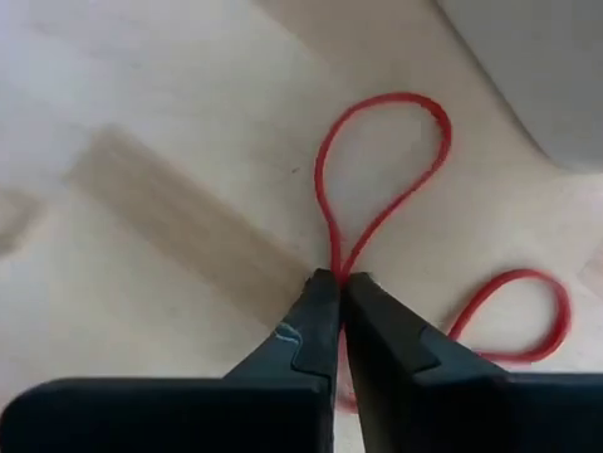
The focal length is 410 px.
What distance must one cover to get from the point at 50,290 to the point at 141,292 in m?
0.022

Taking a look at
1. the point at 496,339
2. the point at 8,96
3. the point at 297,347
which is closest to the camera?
the point at 297,347

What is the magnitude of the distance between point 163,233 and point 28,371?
0.050 metres

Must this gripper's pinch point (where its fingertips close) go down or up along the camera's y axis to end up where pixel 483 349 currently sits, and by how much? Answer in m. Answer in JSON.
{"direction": "down", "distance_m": 0.018}

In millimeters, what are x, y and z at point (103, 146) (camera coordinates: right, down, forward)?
(-48, -20, 100)

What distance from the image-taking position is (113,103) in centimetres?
9.9

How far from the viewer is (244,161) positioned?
4.09 inches

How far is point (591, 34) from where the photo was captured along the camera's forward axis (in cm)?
7.2

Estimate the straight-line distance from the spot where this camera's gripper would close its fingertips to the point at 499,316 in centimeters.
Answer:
4.6

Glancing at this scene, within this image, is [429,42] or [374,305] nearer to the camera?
[374,305]

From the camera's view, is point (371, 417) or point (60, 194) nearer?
point (371, 417)

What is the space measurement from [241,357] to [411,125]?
0.077m

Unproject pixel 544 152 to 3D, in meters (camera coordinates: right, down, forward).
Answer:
(0.067, -0.020, 0.111)

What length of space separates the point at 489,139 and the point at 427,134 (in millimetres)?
18

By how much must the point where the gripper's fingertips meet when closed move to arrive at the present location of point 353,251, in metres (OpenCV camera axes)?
(0.001, -0.011, 0.000)

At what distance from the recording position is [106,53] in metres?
0.098

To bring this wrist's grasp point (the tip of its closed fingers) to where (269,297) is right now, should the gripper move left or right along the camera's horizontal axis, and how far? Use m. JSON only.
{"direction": "left", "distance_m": 0.021}

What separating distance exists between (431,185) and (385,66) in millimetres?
33

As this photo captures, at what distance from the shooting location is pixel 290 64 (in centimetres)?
10.2

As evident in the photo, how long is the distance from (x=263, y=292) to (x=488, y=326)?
0.214 ft

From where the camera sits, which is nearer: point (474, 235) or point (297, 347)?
point (297, 347)

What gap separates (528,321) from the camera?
117mm

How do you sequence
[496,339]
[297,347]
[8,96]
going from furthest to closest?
[496,339]
[8,96]
[297,347]

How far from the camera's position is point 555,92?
3.52 inches

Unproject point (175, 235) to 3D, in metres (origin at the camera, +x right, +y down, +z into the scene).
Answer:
(-0.032, 0.002, 0.105)

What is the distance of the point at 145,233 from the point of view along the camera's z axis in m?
0.104

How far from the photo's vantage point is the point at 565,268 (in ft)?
0.382
